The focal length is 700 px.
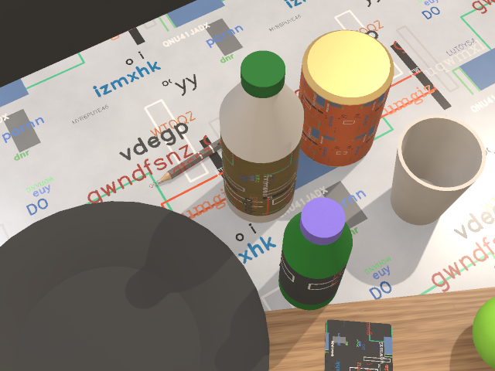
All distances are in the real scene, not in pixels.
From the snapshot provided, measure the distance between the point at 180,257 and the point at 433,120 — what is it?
237 millimetres

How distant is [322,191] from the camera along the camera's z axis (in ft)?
2.055

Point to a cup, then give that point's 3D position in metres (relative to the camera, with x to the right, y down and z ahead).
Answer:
(436, 164), at (0.164, -0.018, 0.604)

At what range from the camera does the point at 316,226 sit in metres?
0.467

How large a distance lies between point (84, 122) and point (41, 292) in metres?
0.171

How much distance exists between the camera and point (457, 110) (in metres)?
0.665

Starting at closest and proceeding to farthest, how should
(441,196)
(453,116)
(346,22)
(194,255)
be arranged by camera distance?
(441,196) < (194,255) < (453,116) < (346,22)

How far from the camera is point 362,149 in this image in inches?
24.32

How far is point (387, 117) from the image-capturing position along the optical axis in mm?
662

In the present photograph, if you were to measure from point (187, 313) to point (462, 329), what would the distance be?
0.738 feet

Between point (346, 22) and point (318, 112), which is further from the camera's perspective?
point (346, 22)

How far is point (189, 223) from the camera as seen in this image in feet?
1.944

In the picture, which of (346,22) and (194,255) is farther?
(346,22)

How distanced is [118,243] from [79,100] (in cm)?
16.2

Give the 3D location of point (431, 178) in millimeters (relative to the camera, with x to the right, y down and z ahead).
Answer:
(164, -6, 622)

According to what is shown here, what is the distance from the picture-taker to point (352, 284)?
0.587 m

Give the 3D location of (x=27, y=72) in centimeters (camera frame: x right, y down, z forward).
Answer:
(-26.0, -13.4, 82.1)

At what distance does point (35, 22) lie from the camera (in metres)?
0.765
